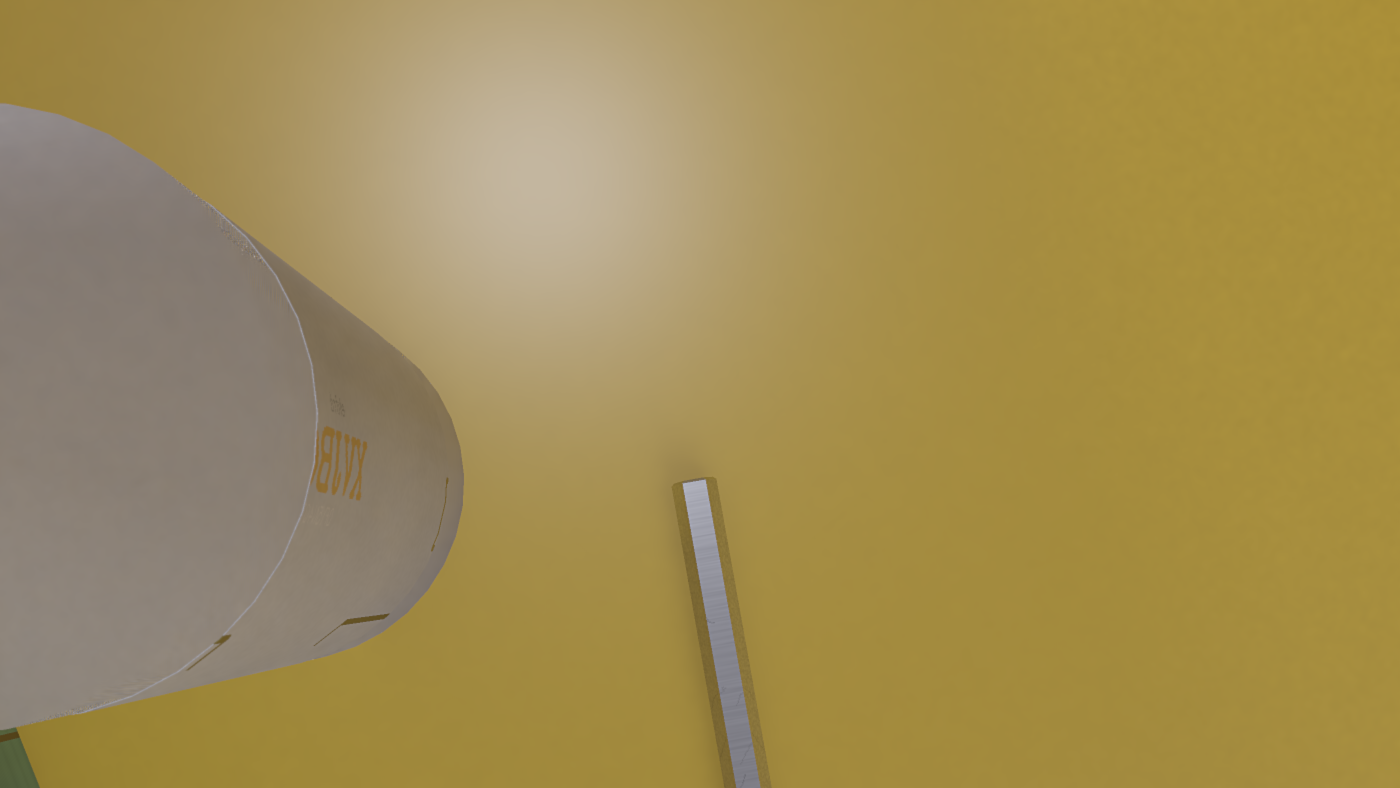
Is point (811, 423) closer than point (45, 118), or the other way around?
point (45, 118)

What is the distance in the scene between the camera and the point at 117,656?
116 millimetres

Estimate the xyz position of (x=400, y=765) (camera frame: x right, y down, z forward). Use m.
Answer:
(-0.044, 0.055, 0.219)

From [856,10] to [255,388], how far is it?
0.468ft

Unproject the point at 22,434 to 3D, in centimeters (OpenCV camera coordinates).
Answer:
(-4.5, 0.3, 9.9)

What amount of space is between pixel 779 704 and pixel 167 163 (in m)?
0.13

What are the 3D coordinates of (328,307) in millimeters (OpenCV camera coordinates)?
(-41, -9, 162)

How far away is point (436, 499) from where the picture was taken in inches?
7.89

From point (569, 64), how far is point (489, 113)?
0.01 meters

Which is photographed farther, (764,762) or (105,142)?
(764,762)

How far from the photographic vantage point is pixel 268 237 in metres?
0.23

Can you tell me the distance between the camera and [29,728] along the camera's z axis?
0.721 ft

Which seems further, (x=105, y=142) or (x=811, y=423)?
(x=811, y=423)

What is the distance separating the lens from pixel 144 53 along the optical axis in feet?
0.76

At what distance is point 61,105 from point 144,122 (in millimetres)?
13

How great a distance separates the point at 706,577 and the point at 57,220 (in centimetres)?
12.6

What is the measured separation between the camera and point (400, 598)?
205mm

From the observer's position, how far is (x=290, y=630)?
0.16 m

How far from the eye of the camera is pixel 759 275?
0.23 metres

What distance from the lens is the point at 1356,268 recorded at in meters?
0.23

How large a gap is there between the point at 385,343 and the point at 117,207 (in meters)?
0.09
